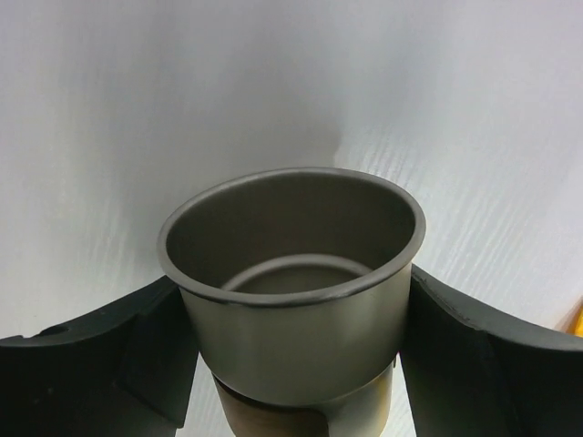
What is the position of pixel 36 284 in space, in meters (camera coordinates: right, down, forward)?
(-0.107, 0.027, 0.145)

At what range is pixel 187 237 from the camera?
11.6 centimetres

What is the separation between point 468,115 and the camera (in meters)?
0.14

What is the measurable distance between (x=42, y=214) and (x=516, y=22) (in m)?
0.19

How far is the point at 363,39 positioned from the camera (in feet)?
0.41

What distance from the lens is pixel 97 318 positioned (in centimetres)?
8.4

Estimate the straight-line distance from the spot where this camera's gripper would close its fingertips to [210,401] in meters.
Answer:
0.10

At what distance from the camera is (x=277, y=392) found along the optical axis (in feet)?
0.29

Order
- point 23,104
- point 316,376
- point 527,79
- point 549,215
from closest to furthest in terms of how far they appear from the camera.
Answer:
point 316,376, point 23,104, point 527,79, point 549,215

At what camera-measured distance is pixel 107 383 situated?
7.0 cm

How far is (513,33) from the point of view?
13.1cm

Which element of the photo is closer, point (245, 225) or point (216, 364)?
point (216, 364)

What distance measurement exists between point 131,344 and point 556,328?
22.1 centimetres

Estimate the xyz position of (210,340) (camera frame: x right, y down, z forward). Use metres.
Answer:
(-0.022, 0.031, 0.091)

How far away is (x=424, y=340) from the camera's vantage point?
103 millimetres

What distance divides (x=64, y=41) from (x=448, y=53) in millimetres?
133

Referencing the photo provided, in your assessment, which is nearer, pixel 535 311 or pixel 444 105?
pixel 444 105

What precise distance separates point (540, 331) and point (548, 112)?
114mm

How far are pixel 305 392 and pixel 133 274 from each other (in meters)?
0.10

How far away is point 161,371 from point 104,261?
2.71 inches

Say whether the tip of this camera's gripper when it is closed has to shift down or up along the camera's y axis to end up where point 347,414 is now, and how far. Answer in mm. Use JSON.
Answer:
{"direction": "down", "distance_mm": 36}

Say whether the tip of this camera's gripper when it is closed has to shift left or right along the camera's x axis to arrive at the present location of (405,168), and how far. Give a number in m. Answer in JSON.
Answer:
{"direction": "right", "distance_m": 0.045}

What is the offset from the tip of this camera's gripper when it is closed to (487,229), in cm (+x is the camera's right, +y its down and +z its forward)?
(8.9, -1.4, 1.6)

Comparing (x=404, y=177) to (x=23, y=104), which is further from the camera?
(x=404, y=177)

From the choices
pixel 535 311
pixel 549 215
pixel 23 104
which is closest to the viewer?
pixel 23 104

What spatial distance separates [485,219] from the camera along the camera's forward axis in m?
0.16

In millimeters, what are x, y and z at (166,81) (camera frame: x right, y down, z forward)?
(-45, -48, 122)
